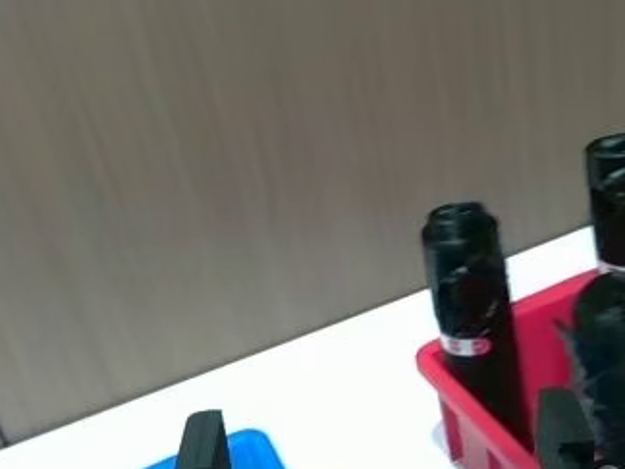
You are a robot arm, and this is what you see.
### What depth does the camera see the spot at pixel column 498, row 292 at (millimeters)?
399 mm

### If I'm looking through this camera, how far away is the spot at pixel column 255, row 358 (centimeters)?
61.7 cm

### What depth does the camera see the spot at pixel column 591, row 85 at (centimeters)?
62.9 cm

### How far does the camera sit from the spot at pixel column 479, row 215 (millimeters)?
392 mm

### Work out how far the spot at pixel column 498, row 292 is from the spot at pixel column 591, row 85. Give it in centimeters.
31.2 cm

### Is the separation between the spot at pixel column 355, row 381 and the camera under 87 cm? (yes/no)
yes

